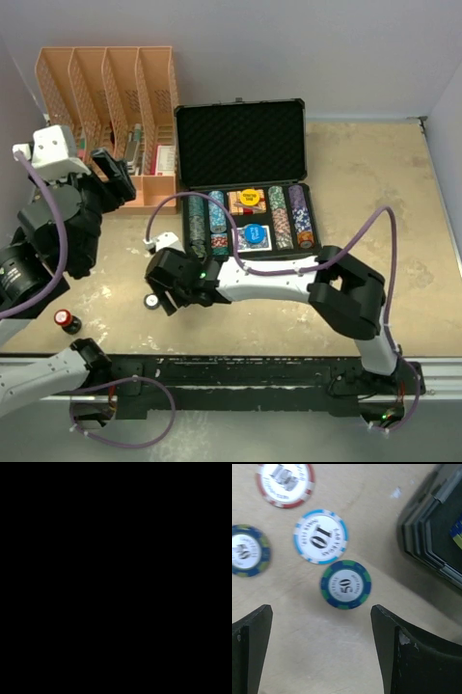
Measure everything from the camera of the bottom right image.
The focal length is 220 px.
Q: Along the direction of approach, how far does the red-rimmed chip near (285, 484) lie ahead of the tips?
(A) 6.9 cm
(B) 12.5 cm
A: (A) 6.9 cm
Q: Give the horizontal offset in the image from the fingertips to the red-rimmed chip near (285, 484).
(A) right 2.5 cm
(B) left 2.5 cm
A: (B) left 2.5 cm
